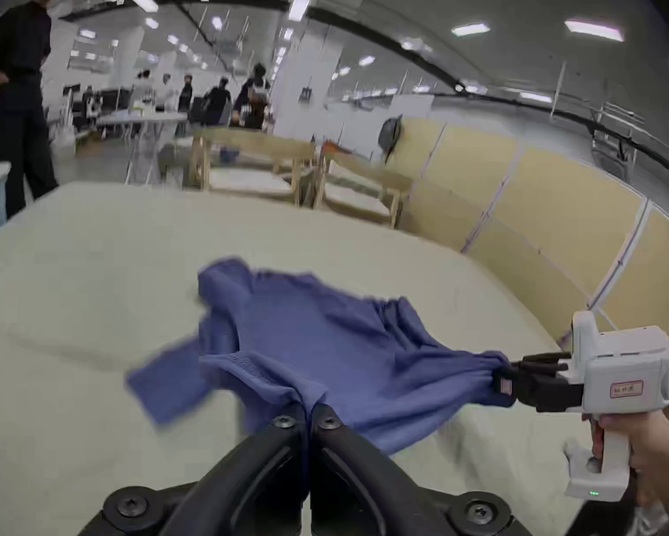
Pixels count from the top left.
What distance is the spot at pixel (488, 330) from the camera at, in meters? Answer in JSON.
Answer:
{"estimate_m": 0.63}
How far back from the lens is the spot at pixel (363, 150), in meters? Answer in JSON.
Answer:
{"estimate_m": 6.95}
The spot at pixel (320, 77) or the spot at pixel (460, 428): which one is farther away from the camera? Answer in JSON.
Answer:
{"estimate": "spot at pixel (320, 77)"}
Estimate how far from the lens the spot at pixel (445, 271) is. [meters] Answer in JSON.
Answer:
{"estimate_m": 0.88}
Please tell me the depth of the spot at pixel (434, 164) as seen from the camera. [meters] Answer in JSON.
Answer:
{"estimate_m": 2.24}
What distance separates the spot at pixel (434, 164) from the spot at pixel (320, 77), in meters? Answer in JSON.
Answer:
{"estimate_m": 4.91}
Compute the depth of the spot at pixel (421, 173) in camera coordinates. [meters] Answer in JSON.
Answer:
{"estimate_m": 2.40}
